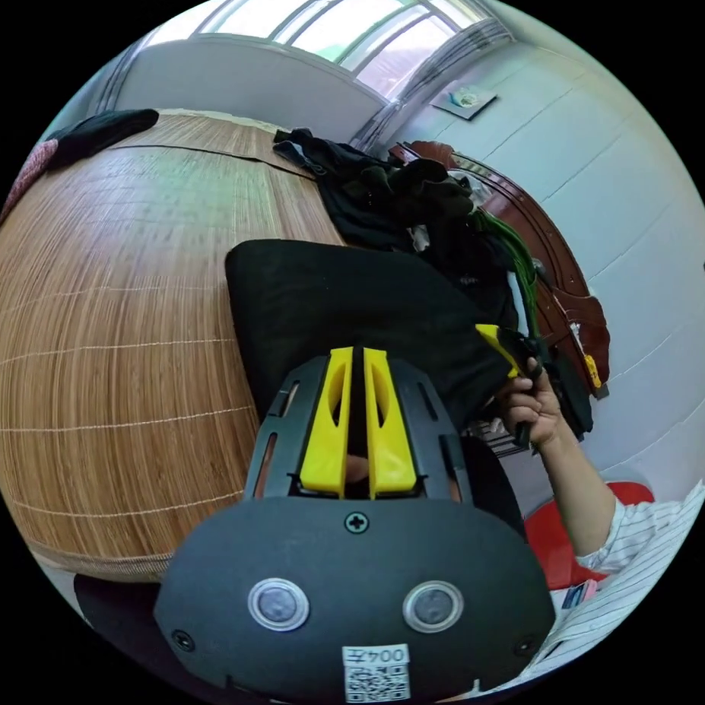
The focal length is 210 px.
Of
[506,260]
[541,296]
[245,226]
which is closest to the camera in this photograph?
[245,226]

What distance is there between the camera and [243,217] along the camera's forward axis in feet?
1.72

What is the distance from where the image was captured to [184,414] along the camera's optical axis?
25.8 centimetres

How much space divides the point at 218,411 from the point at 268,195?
78.7cm

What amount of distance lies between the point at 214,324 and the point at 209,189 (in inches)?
22.20

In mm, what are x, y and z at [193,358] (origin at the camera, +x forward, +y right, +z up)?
(303, -269, -9)

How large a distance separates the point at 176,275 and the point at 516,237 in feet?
5.83

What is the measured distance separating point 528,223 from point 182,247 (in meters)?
3.01

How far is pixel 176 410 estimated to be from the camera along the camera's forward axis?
0.25 meters

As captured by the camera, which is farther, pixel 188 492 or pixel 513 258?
pixel 513 258

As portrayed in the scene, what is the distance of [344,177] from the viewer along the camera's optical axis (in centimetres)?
97.9

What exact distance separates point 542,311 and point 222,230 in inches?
95.04

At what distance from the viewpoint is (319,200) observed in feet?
2.85

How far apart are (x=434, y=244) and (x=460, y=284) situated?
0.26m

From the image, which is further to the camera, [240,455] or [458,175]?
[458,175]

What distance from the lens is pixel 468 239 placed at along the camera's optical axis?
1.05m

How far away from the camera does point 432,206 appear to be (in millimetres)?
798

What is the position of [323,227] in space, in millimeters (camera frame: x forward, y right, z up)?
(743, -115, 486)

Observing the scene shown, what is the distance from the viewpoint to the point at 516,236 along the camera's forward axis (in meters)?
1.07

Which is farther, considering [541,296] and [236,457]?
[541,296]

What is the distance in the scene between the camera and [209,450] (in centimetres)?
25.8

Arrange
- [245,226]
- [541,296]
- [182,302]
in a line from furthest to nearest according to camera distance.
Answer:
[541,296] > [245,226] > [182,302]

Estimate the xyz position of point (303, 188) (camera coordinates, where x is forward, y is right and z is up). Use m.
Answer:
(0.849, -0.243, 0.800)
